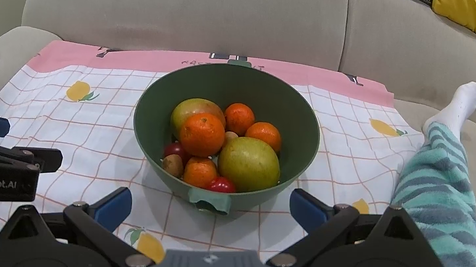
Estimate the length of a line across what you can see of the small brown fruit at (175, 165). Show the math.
Actual size: about 2.4 cm
Opposite edges: (164, 158), (183, 170)
Size in the image = sqrt((183 - 164)^2 + (170 - 158)^2) = 22 px
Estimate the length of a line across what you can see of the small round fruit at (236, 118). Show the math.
Actual size: about 4.0 cm
Opposite edges: (228, 130), (247, 106)
Size in the image = sqrt((247 - 228)^2 + (130 - 106)^2) = 31 px
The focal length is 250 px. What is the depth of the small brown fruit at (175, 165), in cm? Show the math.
Distance from the camera = focal length * actual size / size in the image = 250 * 2.4 / 22 = 27.3 cm
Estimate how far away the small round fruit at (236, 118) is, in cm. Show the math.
Distance from the camera = focal length * actual size / size in the image = 250 * 4.0 / 31 = 32.3 cm
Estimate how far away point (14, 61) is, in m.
0.457
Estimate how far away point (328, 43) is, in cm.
50.4
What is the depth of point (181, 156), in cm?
26.6
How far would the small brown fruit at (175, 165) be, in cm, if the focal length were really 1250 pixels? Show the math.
Distance from the camera = focal length * actual size / size in the image = 1250 * 2.4 / 22 = 136.4 cm
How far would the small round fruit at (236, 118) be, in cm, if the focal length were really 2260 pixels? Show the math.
Distance from the camera = focal length * actual size / size in the image = 2260 * 4.0 / 31 = 291.6 cm
